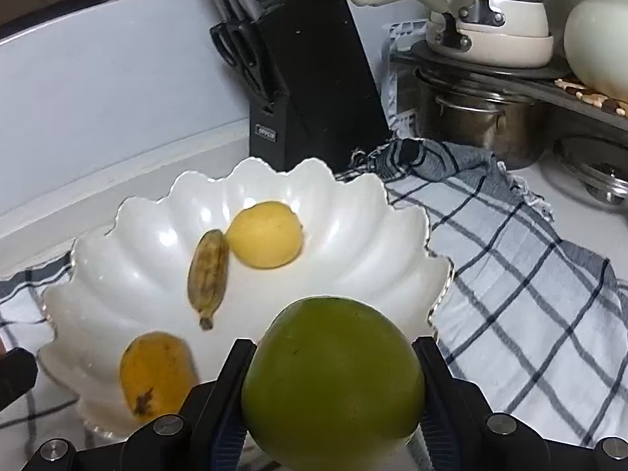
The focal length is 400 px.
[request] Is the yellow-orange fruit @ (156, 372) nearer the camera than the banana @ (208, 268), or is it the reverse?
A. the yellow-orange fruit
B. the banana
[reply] A.
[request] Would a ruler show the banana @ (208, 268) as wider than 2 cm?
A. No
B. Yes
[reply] B.
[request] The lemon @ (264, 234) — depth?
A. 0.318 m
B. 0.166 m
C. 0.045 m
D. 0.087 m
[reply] A.
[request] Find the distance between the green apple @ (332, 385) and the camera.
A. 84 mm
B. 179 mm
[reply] A.
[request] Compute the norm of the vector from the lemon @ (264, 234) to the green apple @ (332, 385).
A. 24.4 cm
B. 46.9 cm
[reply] A.
